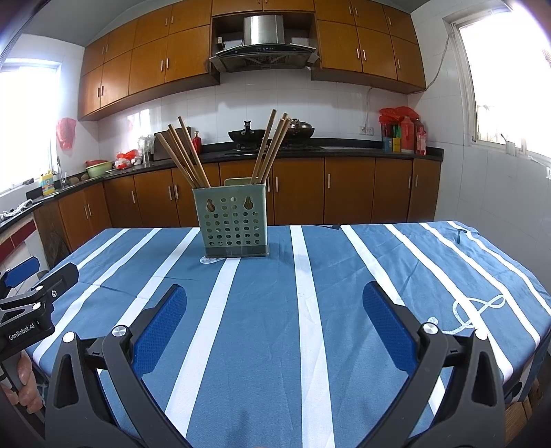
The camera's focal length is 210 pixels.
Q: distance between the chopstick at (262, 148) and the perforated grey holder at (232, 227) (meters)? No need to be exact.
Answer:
That's roughly 0.16 m.
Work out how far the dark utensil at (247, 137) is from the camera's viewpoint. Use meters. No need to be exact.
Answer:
Roughly 1.56 m from the viewpoint.
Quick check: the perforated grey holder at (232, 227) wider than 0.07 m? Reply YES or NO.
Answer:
YES
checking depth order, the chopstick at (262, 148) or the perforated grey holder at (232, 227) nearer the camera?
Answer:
Should be the chopstick.
